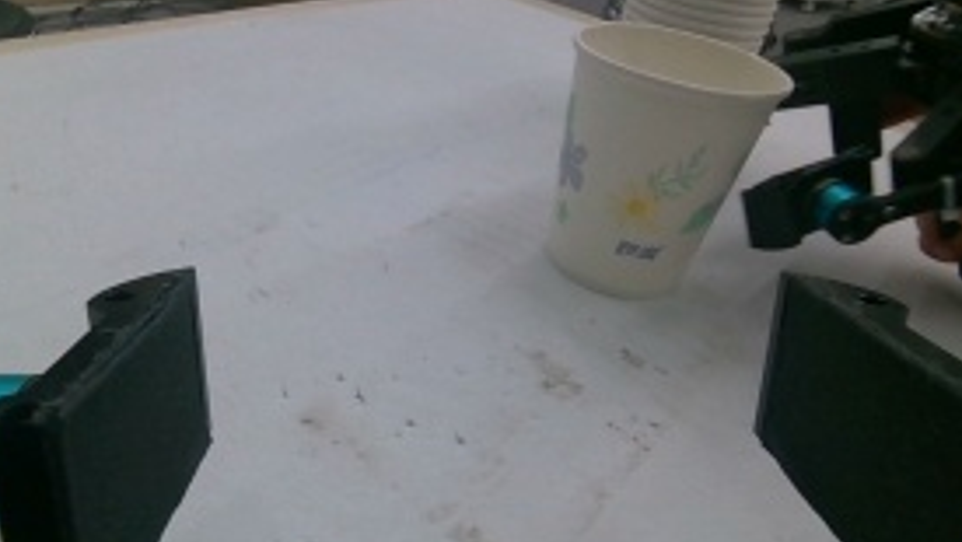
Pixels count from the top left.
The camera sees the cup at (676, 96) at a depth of 22.5 centimeters.
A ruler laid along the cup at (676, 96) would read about 9.9 centimeters.
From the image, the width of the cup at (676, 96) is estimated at 5.7 centimeters.
